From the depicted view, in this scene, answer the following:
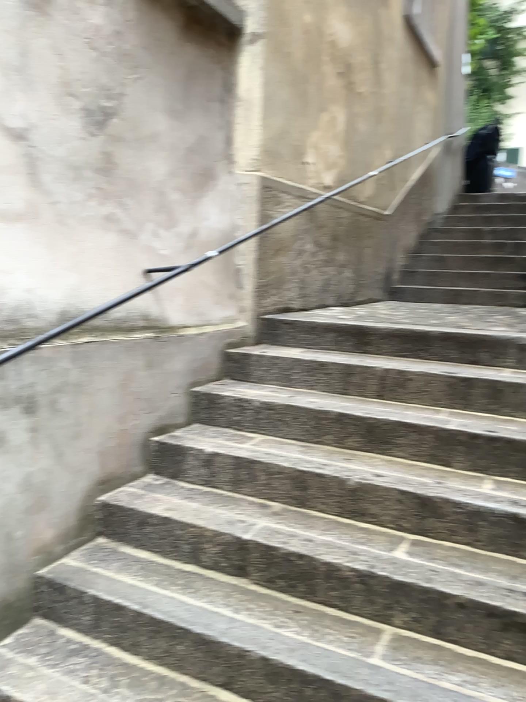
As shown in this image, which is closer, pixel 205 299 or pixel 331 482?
pixel 331 482

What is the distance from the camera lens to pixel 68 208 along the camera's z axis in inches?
87.8

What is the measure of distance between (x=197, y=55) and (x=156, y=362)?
1.59 meters

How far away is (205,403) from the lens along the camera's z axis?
2691 millimetres

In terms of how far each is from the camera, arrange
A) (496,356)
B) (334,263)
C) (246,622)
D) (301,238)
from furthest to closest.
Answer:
(334,263) > (301,238) > (496,356) > (246,622)

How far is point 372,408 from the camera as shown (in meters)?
2.45

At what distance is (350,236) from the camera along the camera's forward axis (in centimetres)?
460

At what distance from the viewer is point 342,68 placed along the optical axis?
167 inches

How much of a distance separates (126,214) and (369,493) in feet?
5.00

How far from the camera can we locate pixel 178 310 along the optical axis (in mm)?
2770

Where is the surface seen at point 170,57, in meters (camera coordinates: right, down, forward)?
(-0.44, -1.36, 2.77)

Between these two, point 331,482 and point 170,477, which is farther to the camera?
point 170,477

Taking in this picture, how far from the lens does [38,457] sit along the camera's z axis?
2029 millimetres

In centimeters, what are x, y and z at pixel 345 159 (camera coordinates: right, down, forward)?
(64, -141, 447)

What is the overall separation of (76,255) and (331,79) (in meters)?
2.66

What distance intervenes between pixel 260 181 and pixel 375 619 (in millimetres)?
2359

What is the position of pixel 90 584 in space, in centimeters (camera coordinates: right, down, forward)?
(-56, 79, 191)

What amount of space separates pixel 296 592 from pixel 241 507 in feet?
1.37

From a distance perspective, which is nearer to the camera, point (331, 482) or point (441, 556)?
point (441, 556)

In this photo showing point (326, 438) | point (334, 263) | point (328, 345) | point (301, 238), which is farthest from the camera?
point (334, 263)

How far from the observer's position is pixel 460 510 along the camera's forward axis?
1936 millimetres

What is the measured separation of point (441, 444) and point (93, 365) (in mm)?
1380

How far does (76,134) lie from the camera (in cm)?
228
